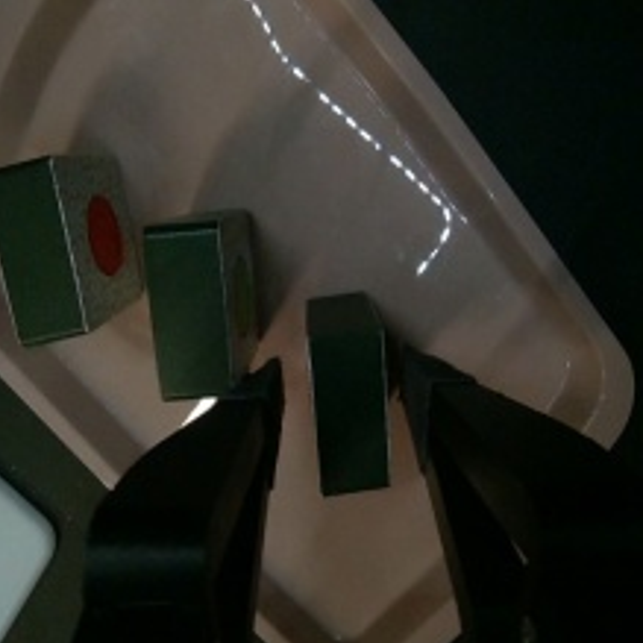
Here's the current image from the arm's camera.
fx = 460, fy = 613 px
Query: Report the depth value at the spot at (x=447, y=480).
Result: 12 centimetres
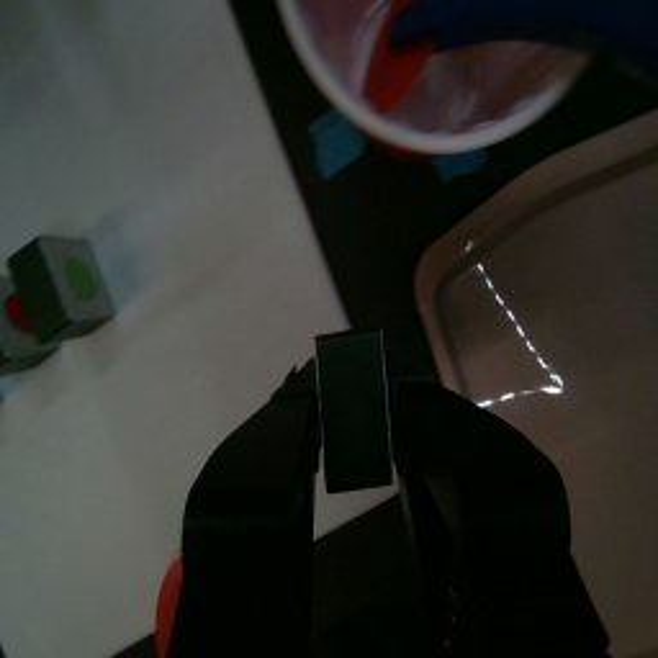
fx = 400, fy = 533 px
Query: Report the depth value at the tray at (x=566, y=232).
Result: 20 centimetres
